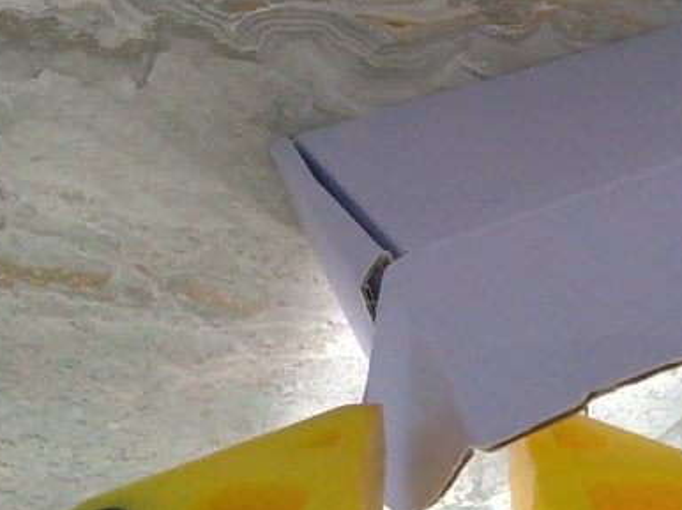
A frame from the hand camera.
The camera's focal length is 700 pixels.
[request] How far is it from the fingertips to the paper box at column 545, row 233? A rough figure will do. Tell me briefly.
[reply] Close to 4 cm.
